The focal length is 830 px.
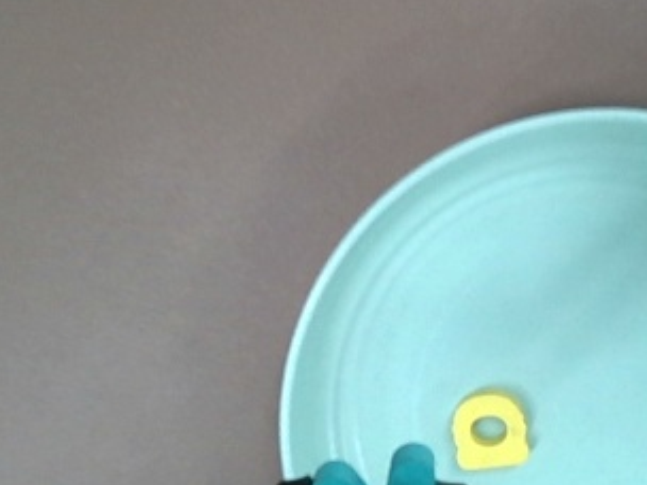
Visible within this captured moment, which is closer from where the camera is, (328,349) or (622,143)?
(622,143)

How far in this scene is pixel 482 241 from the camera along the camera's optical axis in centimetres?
26.1

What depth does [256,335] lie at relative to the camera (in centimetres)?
28.5

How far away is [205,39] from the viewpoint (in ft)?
0.91

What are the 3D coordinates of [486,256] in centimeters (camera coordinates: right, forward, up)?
(5.3, 26.3, -0.4)

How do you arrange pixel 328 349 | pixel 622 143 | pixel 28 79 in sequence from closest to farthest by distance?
1. pixel 622 143
2. pixel 328 349
3. pixel 28 79

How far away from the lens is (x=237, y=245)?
0.28 metres

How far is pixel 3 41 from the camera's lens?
288 mm

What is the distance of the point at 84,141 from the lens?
0.941 ft

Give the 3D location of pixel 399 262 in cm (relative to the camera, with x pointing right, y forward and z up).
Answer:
(2.5, 26.3, -0.6)

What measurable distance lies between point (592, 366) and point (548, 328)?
0.02 meters

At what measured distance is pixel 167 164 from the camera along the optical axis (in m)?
0.28

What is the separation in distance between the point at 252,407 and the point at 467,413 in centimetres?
7.4

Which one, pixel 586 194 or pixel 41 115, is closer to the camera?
pixel 586 194

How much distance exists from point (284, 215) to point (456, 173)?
6.2cm

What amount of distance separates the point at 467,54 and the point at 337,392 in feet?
0.39

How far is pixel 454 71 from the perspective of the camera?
26.4cm

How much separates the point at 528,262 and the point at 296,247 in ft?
0.25

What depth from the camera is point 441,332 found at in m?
0.27

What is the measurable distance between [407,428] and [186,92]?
0.438 ft

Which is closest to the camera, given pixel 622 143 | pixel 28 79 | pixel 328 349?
pixel 622 143

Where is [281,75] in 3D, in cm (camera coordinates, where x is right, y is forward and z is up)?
(-1.3, 27.3, 5.5)

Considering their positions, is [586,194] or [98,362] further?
[98,362]
